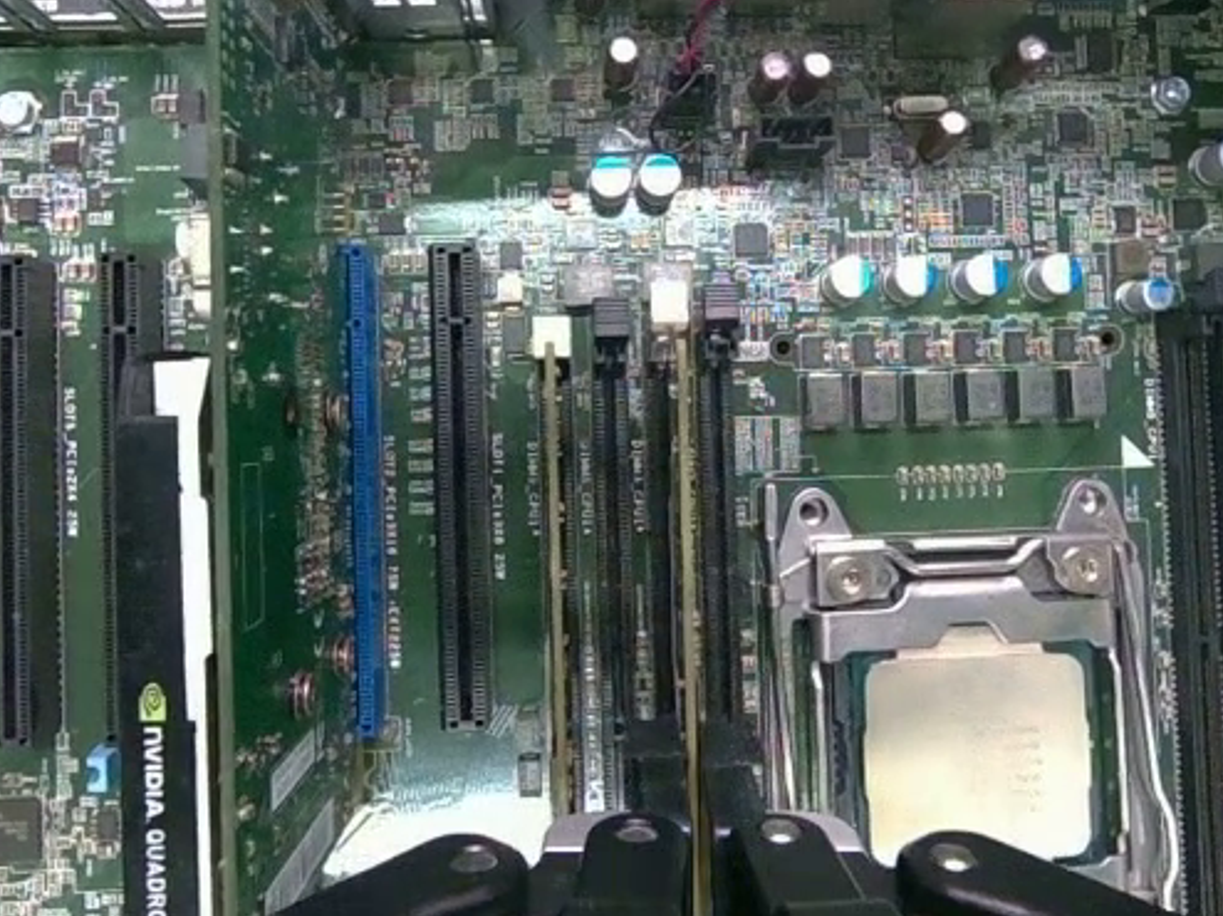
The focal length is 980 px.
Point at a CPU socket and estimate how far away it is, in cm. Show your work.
Position in the image: (979, 734)
Edge pixels: (763, 691), (1152, 691)
Span in pixels = 1152 − 763 = 389 px
Physical span ≈ 7.6 cm
Distance from the camera = focal length × physical span ÷ span in pixels = 980 × 7.6 ÷ 389 = 19.1 cm
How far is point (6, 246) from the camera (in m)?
0.186
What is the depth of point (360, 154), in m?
0.190
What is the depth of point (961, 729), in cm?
18.4
